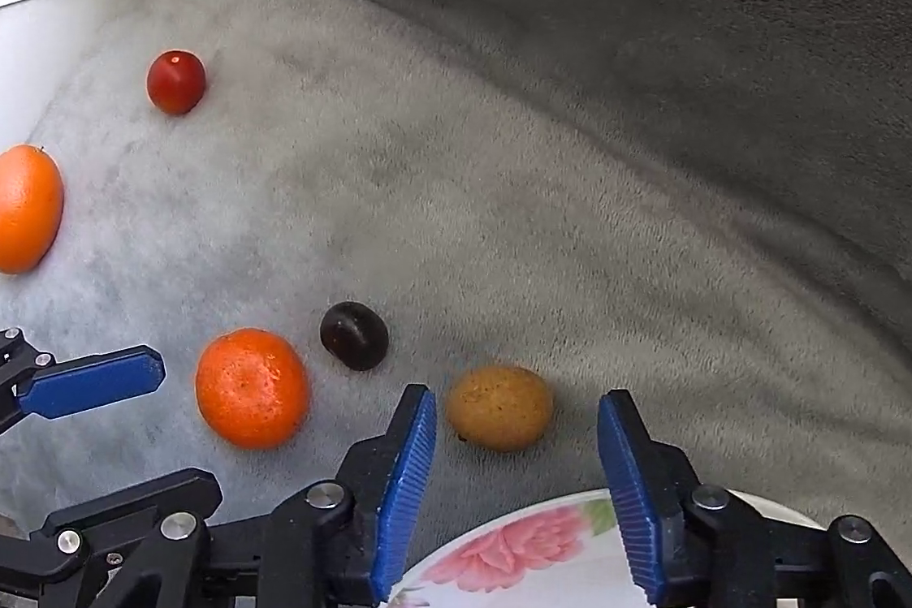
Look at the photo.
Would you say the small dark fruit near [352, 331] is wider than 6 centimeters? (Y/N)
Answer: N
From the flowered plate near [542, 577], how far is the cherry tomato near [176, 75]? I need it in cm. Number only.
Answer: 25.5
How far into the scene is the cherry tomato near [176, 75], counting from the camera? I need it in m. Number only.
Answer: 0.183
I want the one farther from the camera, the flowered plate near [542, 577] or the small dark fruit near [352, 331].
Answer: small dark fruit
